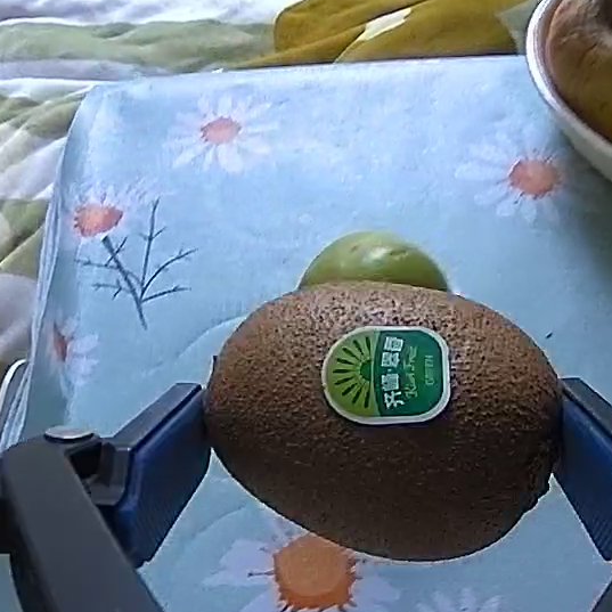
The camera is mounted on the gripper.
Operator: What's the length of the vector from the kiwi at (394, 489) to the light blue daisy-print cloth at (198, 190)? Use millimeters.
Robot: About 261mm.
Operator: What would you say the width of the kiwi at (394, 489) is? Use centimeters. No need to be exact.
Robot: About 6cm.
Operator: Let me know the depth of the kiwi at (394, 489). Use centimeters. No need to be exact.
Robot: About 12cm.
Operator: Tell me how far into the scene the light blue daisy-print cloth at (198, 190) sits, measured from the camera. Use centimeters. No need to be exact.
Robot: About 37cm.
